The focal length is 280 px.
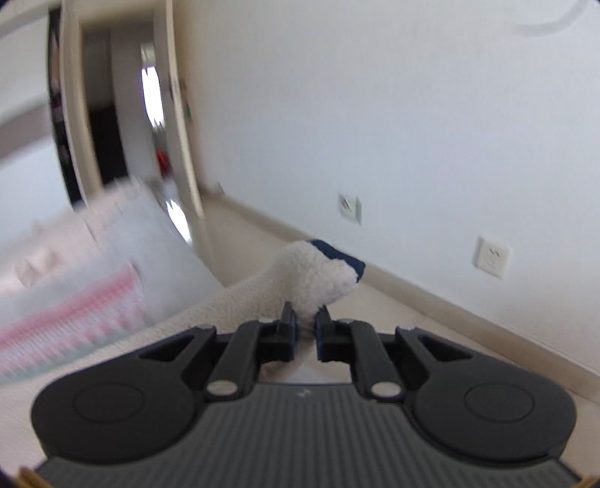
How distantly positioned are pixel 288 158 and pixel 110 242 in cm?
73.1

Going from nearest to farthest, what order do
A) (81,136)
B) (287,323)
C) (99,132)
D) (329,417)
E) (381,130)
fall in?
(329,417) → (287,323) → (381,130) → (81,136) → (99,132)

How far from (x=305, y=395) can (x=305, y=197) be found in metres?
1.031

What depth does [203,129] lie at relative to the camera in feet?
4.714

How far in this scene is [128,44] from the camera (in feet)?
7.364

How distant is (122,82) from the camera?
248.0 centimetres

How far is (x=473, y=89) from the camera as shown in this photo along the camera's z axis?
1.505 feet

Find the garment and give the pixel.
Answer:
(311,277)

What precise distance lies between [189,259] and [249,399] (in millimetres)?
348

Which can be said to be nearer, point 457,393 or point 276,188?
point 457,393

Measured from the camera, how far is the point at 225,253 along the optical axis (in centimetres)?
135.3

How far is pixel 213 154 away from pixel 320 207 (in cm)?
80.0

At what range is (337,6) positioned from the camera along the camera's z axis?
574 mm

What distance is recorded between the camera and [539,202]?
45.8 centimetres

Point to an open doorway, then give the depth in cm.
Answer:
(112, 124), 257.4 cm

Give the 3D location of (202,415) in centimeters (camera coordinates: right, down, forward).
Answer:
(-2.1, 3.5, 4.7)

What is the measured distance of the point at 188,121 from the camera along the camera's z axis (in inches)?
61.21

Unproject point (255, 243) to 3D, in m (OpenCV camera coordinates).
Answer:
(-0.233, -0.007, 1.361)

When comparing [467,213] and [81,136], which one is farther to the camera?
[81,136]
